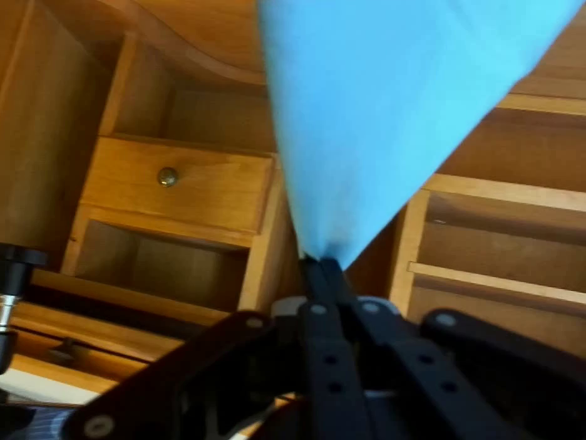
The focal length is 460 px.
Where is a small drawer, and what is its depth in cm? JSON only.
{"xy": [169, 180], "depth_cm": 47.3}
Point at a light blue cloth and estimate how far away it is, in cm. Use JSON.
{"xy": [392, 71], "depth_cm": 13.9}
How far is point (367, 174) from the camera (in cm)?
15.0
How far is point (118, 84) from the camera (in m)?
0.535
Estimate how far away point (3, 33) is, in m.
0.491
